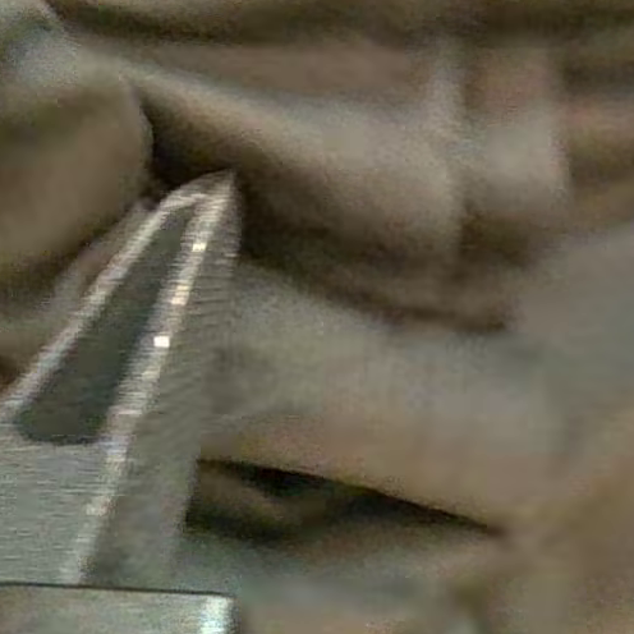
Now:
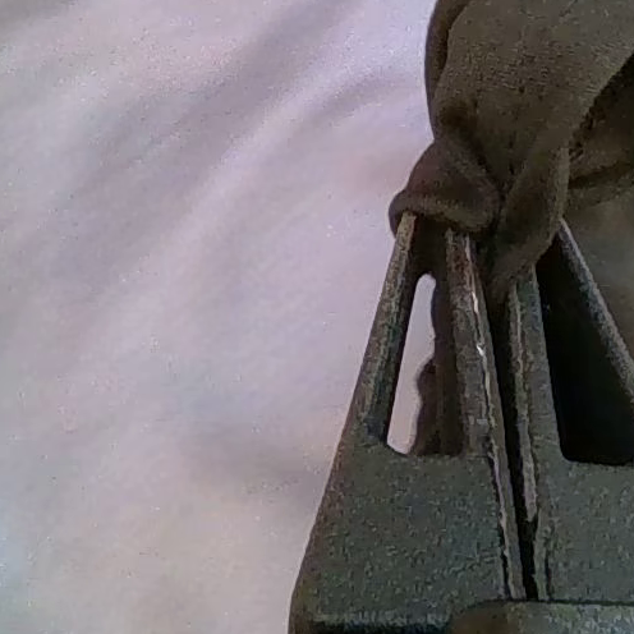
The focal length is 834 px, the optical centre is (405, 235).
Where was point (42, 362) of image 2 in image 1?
out of view
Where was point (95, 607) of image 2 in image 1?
out of view
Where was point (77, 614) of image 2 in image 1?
out of view
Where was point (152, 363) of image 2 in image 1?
out of view
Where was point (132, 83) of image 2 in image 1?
out of view
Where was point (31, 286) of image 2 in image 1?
out of view
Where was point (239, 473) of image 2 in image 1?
out of view
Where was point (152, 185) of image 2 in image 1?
out of view
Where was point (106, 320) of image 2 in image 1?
out of view
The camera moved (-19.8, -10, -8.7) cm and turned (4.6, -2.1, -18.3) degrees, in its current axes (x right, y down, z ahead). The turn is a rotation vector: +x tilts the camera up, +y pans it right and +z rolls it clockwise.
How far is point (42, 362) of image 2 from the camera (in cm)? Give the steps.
Match in image 1: out of view, so can't triangulate
Depth by eye ≈ 19.0 cm
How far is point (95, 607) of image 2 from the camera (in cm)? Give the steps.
Match in image 1: out of view, so can't triangulate
Depth by eye ≈ 18.6 cm
